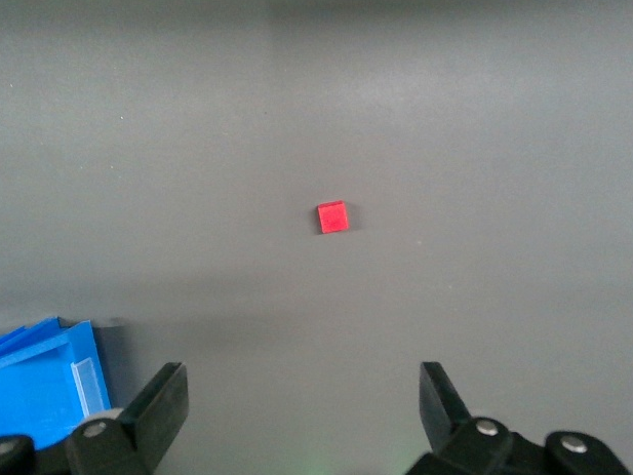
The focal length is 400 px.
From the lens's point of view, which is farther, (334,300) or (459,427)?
(334,300)

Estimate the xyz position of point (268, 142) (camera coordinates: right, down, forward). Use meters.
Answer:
(-0.067, -0.134, 0.557)

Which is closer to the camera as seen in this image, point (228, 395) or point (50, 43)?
point (50, 43)

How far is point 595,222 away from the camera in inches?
23.04

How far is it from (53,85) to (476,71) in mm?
578

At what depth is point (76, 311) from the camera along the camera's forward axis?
60.6cm

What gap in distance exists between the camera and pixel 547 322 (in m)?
0.618

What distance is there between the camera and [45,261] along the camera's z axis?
589mm

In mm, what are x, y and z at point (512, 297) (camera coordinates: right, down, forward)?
(304, 92, 609)

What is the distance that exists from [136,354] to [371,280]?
384mm

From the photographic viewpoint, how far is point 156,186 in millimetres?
568

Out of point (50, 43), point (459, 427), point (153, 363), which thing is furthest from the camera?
point (153, 363)

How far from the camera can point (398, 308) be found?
0.611 m

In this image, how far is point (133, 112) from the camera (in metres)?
0.547

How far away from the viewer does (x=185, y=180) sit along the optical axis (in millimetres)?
567

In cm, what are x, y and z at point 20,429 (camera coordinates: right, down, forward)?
(-47.2, 30.6, 63.4)

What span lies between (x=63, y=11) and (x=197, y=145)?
0.781 feet

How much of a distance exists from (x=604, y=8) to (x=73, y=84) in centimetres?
72.6

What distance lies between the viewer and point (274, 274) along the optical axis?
597mm

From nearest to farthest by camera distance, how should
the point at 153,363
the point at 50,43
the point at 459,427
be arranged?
the point at 459,427
the point at 50,43
the point at 153,363

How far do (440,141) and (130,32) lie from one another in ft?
1.461

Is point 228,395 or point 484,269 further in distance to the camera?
point 228,395

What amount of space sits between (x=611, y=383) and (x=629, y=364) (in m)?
0.041
